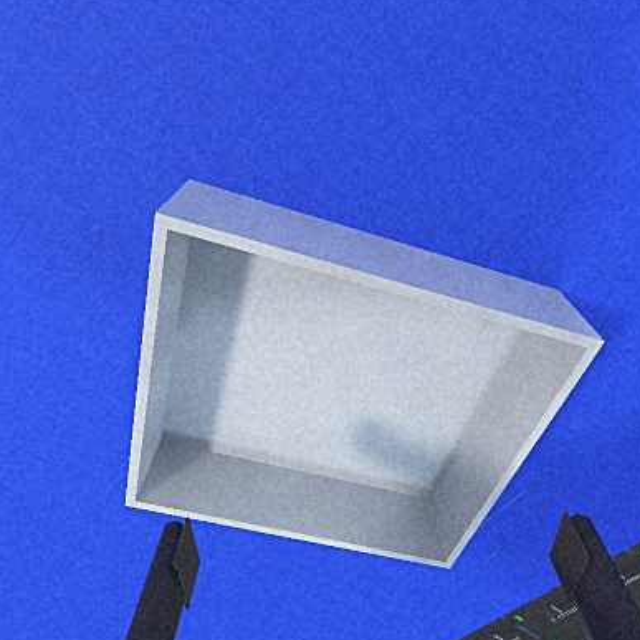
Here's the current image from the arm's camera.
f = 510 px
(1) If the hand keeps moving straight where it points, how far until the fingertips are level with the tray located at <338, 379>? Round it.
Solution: 9 centimetres
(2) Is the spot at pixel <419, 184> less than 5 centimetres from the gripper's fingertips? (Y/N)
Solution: N
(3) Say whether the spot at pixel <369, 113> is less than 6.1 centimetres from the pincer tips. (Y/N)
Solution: N
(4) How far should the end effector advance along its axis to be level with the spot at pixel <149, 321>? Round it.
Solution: 5 centimetres
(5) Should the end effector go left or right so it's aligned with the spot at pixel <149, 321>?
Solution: Left
